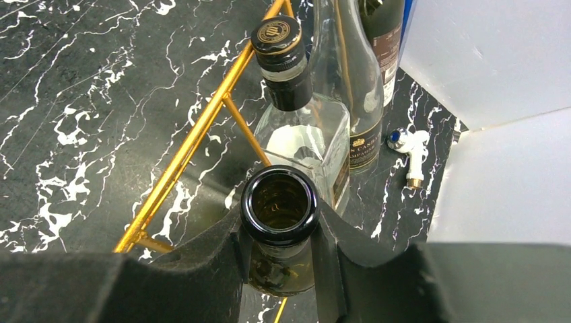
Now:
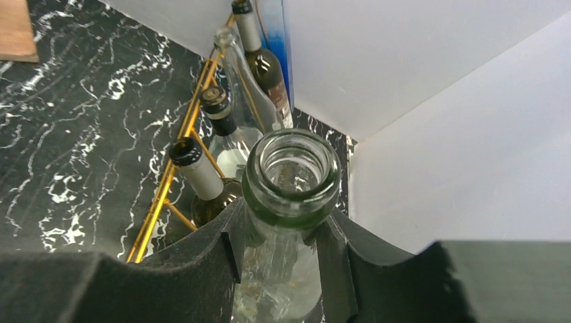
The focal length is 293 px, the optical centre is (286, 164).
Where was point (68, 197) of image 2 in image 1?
[77, 139]
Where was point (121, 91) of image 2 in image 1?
[172, 4]
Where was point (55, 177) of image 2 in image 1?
[66, 110]
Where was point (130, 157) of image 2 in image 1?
[166, 99]
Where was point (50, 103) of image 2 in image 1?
[76, 7]
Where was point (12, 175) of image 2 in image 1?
[13, 97]
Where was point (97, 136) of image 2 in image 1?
[129, 63]
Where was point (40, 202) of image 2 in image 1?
[41, 140]
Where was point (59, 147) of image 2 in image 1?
[78, 70]
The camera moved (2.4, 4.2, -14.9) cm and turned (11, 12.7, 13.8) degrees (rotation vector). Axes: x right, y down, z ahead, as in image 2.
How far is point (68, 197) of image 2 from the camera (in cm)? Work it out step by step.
In image 1: (77, 139)
Lens distortion: small
Without the rotation = (77, 139) rotated by (-11, -12.7, -13.8) degrees = (-40, 268)
Parallax in x = -40 − 68 = -108 px
Pixels from centre = -40 − 286 = -326 px
Depth = (focal length × move right − pixels from centre × move ahead) ÷ parallax = (293 × 2.4 − (-326) × (-14.9)) ÷ (-108) = (703.2 − 4857.4) ÷ (-108) = -4154.2 ÷ (-108) = 38.5 cm
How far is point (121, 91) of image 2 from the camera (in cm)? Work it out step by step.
In image 1: (172, 4)
Lens distortion: small
Without the rotation = (172, 4) rotated by (-11, -12.7, -13.8) degrees = (70, 95)
Parallax in x = 70 − 121 = -51 px
Pixels from centre = 70 − 286 = -216 px
Depth = (focal length × move right − pixels from centre × move ahead) ÷ parallax = (293 × 2.4 − (-216) × (-14.9)) ÷ (-51) = (703.2 − 3218.4) ÷ (-51) = -2515.2 ÷ (-51) = 49.3 cm
